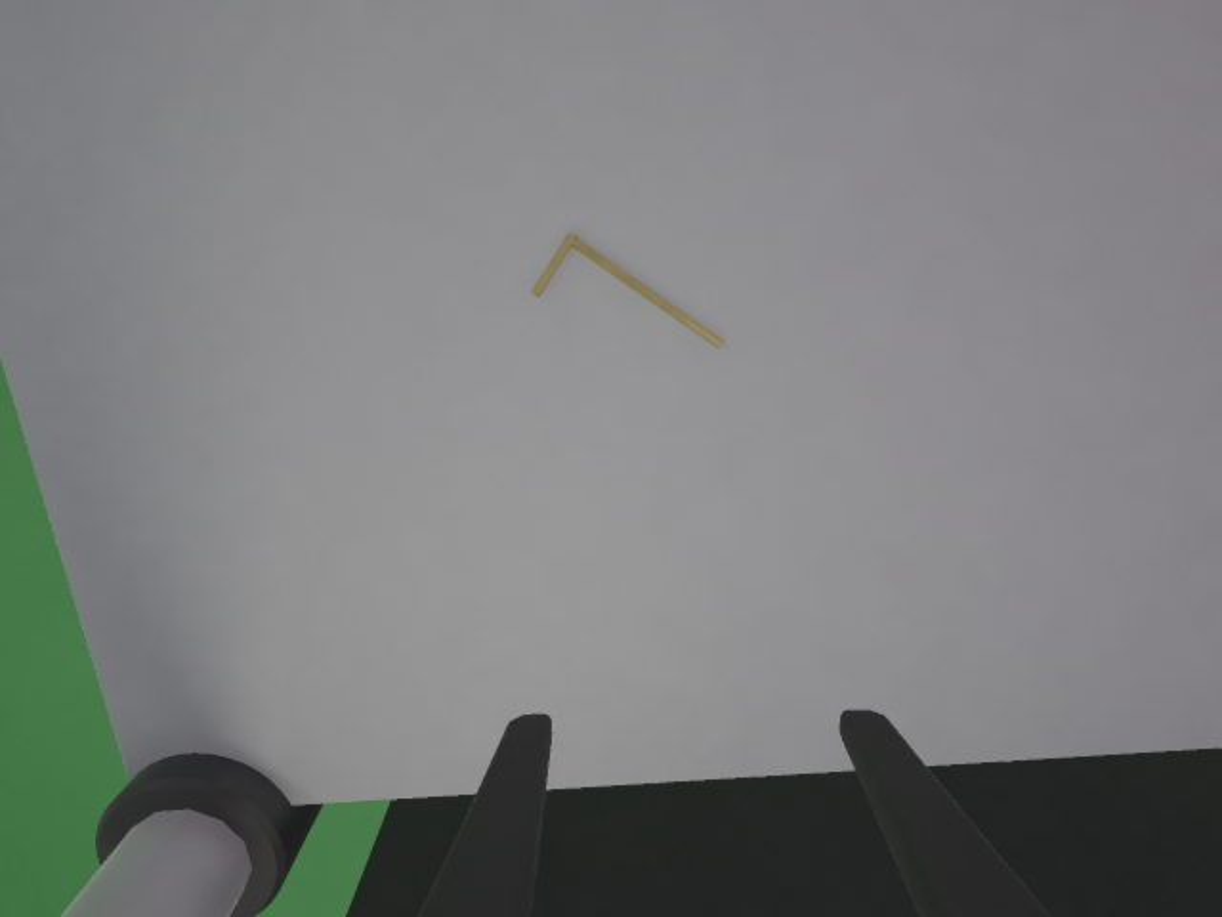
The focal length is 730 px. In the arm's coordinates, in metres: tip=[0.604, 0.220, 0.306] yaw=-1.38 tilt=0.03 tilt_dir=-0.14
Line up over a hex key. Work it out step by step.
Hex key: pixel (625, 279)
Where the gripper would land: (634, 399)
Error right in the image: about -0.004 m
Error up in the image: about 0.049 m
Image right, in the arm's axes = (cos(yaw), sin(yaw)) = (cos(-1.38), sin(-1.38)) = (0.190, -0.982)
Image up, in the arm's axes = (-sin(yaw), cos(yaw)) = (0.982, 0.190)
Move = error right * image right + error up * image up = -0.004 * (0.190, -0.982) + 0.049 * (0.982, 0.190) = (0.047, 0.013) m
New position = tip + move = (0.604, 0.220) + (0.047, 0.013) = (0.651, 0.233) m
Distance to move = sqrt(0.047^2 + 0.013^2) = 0.049 m
Lined up already (within 0.02 m)? 0.049 >= 0.02, so no
